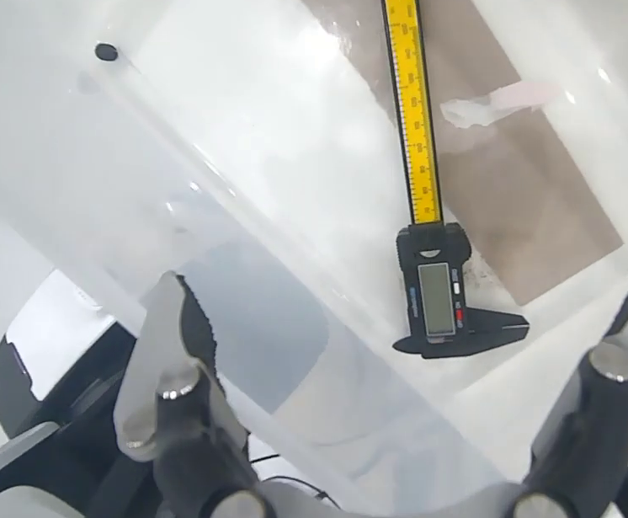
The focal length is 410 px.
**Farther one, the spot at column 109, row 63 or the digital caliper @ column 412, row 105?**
The spot at column 109, row 63.

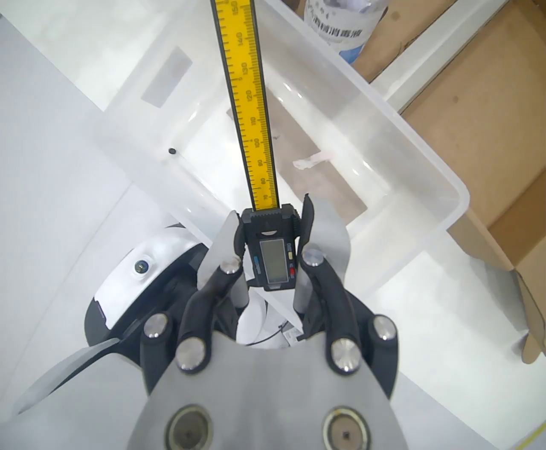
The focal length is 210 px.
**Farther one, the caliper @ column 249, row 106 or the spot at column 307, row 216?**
The spot at column 307, row 216.

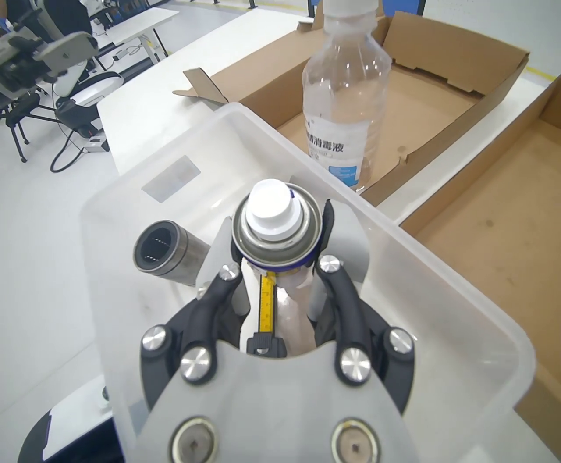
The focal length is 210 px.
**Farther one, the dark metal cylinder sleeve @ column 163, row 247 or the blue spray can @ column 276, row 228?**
The dark metal cylinder sleeve.

